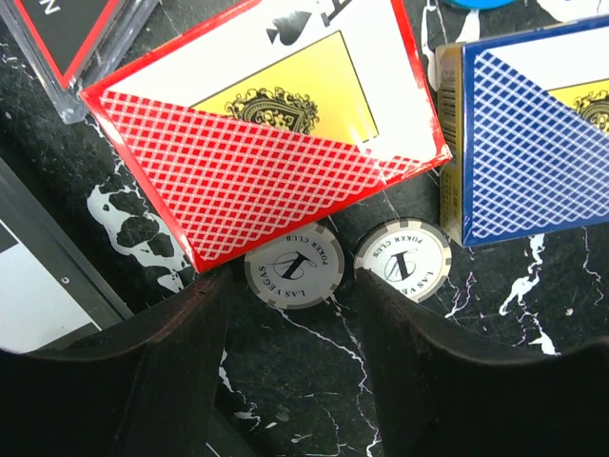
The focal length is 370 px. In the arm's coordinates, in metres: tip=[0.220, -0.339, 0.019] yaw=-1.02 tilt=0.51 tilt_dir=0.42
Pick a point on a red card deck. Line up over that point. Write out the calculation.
Red card deck: pixel (257, 152)
Going straight down, the gripper lands at: (292, 275)
Error right in the image ≈ -0.011 m
Error up in the image ≈ 0.053 m
Image right, in the arm's axes = (cos(yaw), sin(yaw)) = (cos(-1.02), sin(-1.02)) = (0.523, -0.852)
Image up, in the arm's axes = (-sin(yaw), cos(yaw)) = (0.852, 0.523)
Move = error right * image right + error up * image up = -0.011 * (0.523, -0.852) + 0.053 * (0.852, 0.523) = (0.039, 0.037) m
New position = tip + move = (0.220, -0.339) + (0.039, 0.037) = (0.259, -0.302) m
Distance to move = sqrt(0.039^2 + 0.037^2) = 0.054 m
Lined up before moving (within 0.02 m)? 0.054 >= 0.02, so no
